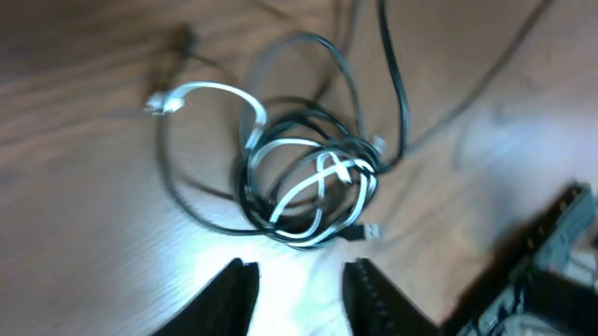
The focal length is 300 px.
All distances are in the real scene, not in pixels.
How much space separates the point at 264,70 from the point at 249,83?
0.02 metres

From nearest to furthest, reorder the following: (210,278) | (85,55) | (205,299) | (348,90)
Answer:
(205,299)
(85,55)
(210,278)
(348,90)

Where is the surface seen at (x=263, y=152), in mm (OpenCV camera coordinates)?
(-32, -14, 262)

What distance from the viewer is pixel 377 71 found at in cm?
30.4

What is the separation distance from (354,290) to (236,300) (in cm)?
3.5

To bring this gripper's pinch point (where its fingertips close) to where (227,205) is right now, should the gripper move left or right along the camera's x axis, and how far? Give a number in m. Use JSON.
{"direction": "left", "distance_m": 0.060}

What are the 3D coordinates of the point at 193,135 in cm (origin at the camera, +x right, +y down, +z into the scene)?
(-8.4, -2.5, 23.6)

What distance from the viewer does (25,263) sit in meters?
0.20

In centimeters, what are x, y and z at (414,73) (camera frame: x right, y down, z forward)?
(12.1, -10.2, 32.4)

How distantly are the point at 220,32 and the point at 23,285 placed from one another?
0.22 meters

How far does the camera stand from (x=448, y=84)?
348 mm

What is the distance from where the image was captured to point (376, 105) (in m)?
0.31

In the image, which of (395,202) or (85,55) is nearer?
(85,55)

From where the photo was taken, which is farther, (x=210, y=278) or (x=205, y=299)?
(x=210, y=278)

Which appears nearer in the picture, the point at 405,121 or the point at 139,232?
the point at 139,232

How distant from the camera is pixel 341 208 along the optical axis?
30.2 centimetres

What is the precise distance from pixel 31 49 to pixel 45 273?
14.8 centimetres

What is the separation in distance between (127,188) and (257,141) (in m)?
0.10

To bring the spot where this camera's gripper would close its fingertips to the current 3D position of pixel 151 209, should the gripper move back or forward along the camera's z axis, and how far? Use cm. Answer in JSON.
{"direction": "forward", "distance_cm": 13.4}

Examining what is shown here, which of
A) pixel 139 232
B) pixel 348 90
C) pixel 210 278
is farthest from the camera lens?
pixel 348 90

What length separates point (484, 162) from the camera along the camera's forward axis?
0.39 metres

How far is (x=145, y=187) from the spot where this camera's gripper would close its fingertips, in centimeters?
17.5

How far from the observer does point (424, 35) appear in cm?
32.5

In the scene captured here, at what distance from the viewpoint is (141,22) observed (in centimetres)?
21.4

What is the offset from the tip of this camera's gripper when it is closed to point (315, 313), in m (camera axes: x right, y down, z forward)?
(0.015, 0.111, 0.206)

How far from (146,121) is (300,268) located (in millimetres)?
185

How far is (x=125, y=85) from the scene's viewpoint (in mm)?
214
